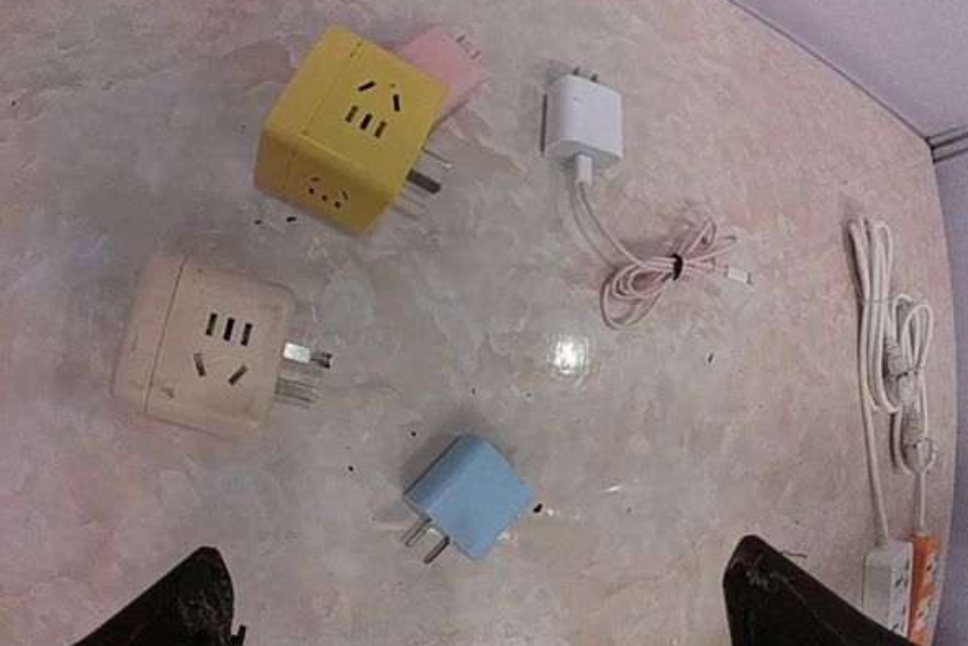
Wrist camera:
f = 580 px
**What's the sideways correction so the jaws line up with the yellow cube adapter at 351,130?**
46mm left.

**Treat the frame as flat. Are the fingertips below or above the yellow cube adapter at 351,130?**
Below.

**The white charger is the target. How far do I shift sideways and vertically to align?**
60mm right / 41mm up.

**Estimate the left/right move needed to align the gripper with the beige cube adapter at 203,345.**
90mm left.

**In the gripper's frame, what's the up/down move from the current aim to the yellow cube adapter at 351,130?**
50mm up.

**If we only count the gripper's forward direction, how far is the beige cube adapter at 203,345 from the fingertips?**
About 93mm.

